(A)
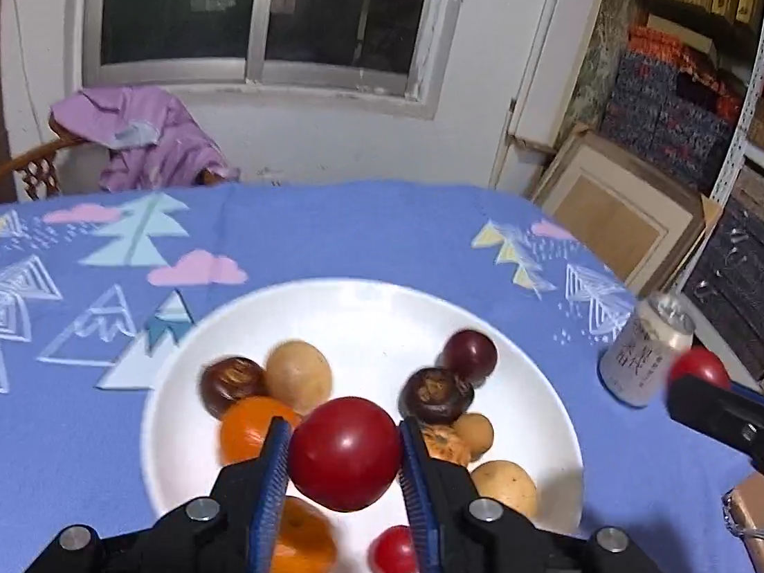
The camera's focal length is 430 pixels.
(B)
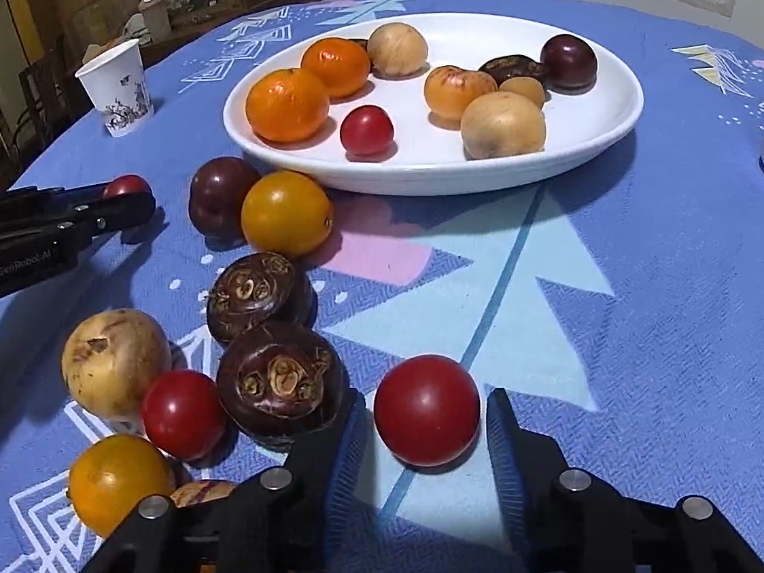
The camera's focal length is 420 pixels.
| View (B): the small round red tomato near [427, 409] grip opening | 3.0 centimeters. |
